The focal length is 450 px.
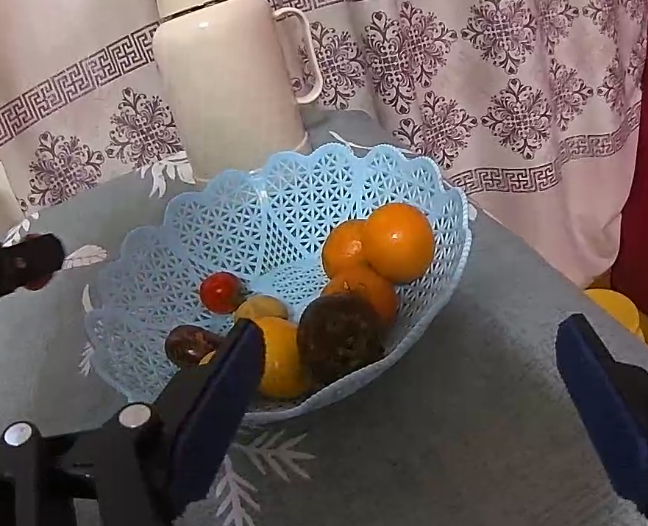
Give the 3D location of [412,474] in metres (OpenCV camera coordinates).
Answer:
(0.031, 0.084, 0.161)

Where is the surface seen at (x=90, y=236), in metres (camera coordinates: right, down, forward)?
(-0.259, -0.021, 0.452)

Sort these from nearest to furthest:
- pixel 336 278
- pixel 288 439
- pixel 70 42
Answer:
pixel 288 439 < pixel 336 278 < pixel 70 42

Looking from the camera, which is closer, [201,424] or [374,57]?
[201,424]

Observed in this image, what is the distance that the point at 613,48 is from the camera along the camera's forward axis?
655 mm

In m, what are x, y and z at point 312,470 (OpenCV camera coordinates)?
(-0.008, 0.088, 0.179)

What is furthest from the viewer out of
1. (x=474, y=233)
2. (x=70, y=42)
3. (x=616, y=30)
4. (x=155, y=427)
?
(x=616, y=30)

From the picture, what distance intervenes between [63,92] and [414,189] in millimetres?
572

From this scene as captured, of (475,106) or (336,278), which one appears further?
(475,106)

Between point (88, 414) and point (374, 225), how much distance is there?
0.676ft

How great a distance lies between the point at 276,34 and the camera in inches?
14.63

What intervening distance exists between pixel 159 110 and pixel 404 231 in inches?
19.89

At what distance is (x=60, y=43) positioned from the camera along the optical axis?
0.519m

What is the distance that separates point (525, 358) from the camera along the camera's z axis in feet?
0.610

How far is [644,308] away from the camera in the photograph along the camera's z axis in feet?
3.098

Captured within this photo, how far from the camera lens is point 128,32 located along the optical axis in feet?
1.713

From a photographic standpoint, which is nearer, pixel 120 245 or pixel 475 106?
pixel 120 245

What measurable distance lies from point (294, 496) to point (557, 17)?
820 mm

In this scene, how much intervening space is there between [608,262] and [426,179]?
38.25 inches

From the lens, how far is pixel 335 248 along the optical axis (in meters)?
0.250

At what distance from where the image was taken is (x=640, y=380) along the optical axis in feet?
0.238

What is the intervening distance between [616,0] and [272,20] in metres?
0.708

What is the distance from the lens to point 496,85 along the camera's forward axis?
2.191 ft
